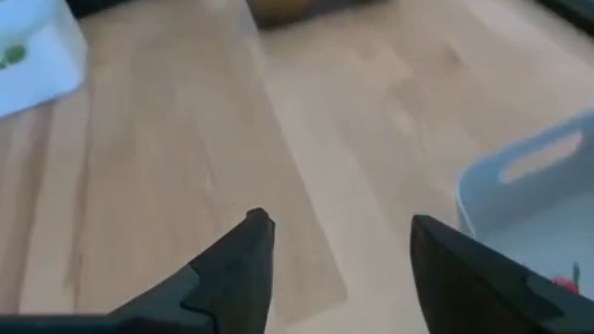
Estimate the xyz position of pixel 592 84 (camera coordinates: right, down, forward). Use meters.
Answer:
(0.252, -0.071, 0.352)

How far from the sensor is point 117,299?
31.3cm

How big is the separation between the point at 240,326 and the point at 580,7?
0.47 meters

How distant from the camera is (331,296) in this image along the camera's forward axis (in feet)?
0.93

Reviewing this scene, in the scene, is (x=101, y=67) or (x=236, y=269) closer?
(x=236, y=269)

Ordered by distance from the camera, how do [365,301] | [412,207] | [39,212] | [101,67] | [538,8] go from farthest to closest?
[101,67] → [538,8] → [39,212] → [412,207] → [365,301]

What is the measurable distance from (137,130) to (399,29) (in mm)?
298

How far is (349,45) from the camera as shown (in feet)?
1.51

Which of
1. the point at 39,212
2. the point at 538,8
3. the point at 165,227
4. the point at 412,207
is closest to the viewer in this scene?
the point at 412,207

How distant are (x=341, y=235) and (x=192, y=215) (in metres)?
0.12

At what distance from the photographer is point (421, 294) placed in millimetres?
99

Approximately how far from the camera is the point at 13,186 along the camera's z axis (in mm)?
418

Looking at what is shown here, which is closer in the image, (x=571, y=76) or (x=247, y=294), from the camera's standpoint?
(x=247, y=294)

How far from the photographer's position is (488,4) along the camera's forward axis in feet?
1.49

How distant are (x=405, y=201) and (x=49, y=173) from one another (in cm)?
34.1

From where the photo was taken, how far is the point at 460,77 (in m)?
0.39

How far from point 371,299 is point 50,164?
34.4cm

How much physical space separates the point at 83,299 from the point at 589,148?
35.9cm

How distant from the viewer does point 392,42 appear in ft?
1.46

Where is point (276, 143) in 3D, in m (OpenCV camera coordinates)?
(-0.019, -0.021, 0.385)

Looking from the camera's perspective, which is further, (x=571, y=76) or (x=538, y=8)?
(x=538, y=8)

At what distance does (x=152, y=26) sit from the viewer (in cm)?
57.9

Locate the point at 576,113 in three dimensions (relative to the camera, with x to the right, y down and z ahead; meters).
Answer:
(0.228, -0.044, 0.337)
